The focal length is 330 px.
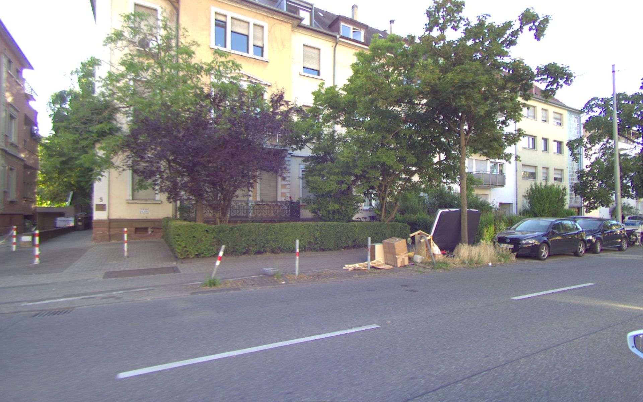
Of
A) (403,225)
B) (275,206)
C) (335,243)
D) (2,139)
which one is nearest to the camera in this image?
(335,243)

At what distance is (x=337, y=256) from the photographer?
36.9 ft

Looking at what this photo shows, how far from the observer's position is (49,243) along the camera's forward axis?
1403 centimetres

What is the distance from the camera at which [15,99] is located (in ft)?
72.0

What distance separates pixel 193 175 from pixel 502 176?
27.8m

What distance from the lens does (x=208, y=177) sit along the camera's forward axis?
10.0m

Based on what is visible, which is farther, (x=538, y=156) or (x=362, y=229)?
(x=538, y=156)

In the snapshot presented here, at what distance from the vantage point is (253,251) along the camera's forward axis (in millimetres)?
11616

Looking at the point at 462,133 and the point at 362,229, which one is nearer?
the point at 462,133

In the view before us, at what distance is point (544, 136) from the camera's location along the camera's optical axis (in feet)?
107

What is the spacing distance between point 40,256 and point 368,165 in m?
12.1

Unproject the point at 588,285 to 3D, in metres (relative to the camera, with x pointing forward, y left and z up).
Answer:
(6.83, -5.48, -1.63)

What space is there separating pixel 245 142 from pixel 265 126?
107 cm

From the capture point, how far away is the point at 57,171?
30.7m

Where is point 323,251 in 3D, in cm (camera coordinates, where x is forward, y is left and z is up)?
(1207, 4, -170)

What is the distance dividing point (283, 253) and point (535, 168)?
3003cm

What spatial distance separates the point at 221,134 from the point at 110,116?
26.9 feet

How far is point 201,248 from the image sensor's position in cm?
1010

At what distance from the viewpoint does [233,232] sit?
10.5 meters

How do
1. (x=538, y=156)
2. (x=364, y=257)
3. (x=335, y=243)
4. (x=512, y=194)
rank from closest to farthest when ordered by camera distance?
(x=364, y=257), (x=335, y=243), (x=512, y=194), (x=538, y=156)

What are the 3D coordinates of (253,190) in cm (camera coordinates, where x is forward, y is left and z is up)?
(1735, 372, 64)

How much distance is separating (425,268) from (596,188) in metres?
15.9

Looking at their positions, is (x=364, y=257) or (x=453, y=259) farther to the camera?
(x=364, y=257)
